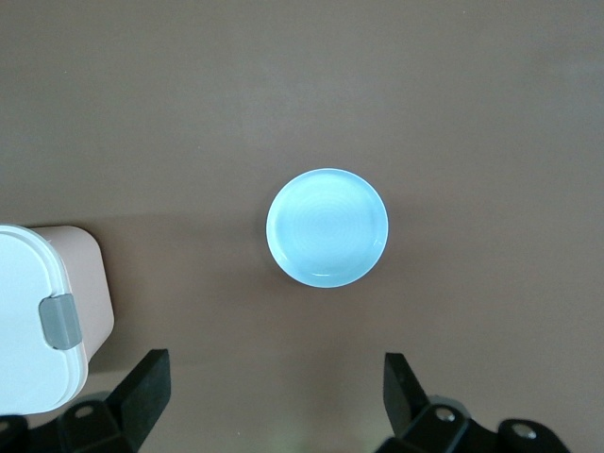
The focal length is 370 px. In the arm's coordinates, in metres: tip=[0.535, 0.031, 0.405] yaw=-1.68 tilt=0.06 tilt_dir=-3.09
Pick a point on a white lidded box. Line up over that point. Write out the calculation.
White lidded box: pixel (39, 310)
Where the gripper would land: (292, 221)
Error right in the image ~ -0.291 m
Error up in the image ~ -0.076 m
Image right, in the arm's axes = (cos(yaw), sin(yaw)) = (cos(-1.68), sin(-1.68)) = (-0.109, -0.994)
Image up, in the arm's axes = (-sin(yaw), cos(yaw)) = (0.994, -0.109)
Move = error right * image right + error up * image up = -0.291 * (-0.109, -0.994) + (-0.076) * (0.994, -0.109) = (-0.044, 0.298) m
Goal = tip + move = (0.535, 0.031) + (-0.044, 0.298) = (0.491, 0.329) m
Distance to move = sqrt((-0.044)**2 + 0.298**2) = 0.301 m
Lined up before the move (within 0.02 m)? 0.301 >= 0.02, so no
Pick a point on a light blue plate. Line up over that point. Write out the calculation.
Light blue plate: pixel (326, 226)
Where the gripper would land: (292, 221)
Error right in the image ~ 0.052 m
Error up in the image ~ -0.008 m
Image right, in the arm's axes = (cos(yaw), sin(yaw)) = (cos(-1.68), sin(-1.68)) = (-0.109, -0.994)
Image up, in the arm's axes = (-sin(yaw), cos(yaw)) = (0.994, -0.109)
Move = error right * image right + error up * image up = 0.052 * (-0.109, -0.994) + (-0.008) * (0.994, -0.109) = (-0.014, -0.051) m
Goal = tip + move = (0.535, 0.031) + (-0.014, -0.051) = (0.521, -0.020) m
Distance to move = sqrt((-0.014)**2 + (-0.051)**2) = 0.053 m
Lined up before the move (within 0.02 m)? 0.053 >= 0.02, so no
